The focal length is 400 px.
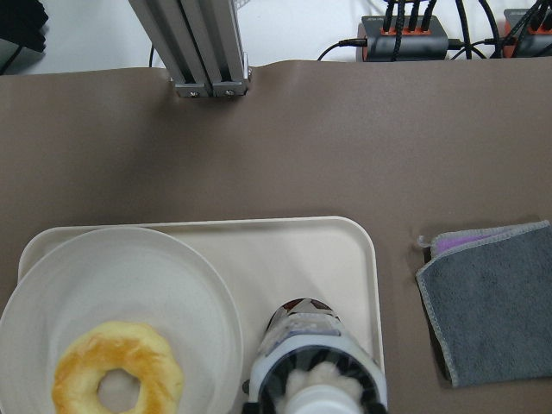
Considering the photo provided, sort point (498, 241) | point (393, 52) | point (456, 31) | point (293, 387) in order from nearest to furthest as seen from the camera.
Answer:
1. point (293, 387)
2. point (498, 241)
3. point (393, 52)
4. point (456, 31)

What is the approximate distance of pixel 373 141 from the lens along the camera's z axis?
368mm

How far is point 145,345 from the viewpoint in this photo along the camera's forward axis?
30.8 centimetres

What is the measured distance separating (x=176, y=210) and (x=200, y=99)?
0.11m

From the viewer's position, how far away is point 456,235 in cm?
34.0

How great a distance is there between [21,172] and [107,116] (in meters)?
0.09

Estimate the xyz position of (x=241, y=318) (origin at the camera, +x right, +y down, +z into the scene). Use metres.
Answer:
(-0.030, 0.096, 0.340)

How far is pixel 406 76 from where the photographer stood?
0.38 m

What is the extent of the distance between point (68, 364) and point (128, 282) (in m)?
0.07

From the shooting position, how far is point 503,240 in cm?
33.9

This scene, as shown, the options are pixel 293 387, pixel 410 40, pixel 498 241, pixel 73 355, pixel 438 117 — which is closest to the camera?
pixel 293 387

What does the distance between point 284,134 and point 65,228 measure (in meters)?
0.21

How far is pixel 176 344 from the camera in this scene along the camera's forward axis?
336 mm

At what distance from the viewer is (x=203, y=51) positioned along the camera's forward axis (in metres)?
0.30

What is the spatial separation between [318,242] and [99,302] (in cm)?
19.7

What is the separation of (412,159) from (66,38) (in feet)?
1.46

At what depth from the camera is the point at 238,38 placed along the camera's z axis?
30.6cm

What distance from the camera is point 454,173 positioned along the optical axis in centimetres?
36.1

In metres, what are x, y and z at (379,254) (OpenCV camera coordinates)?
(0.090, 0.043, 0.351)

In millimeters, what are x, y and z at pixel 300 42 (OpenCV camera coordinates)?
(29, -202, 495)

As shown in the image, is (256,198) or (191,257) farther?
(256,198)

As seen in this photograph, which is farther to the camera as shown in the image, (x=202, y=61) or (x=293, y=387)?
(x=202, y=61)
